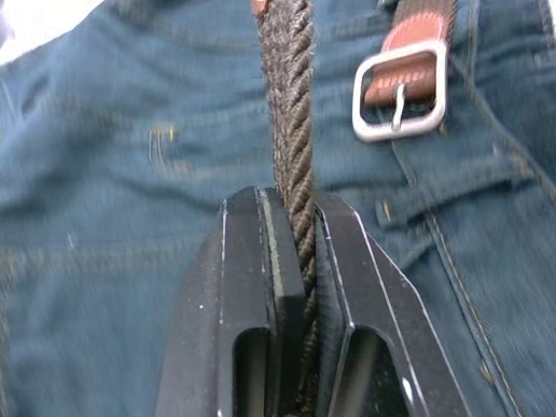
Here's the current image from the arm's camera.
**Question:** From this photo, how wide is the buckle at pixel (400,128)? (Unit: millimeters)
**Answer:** 41 millimeters or so.

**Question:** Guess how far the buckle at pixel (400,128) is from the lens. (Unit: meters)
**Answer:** It's about 0.179 meters away.

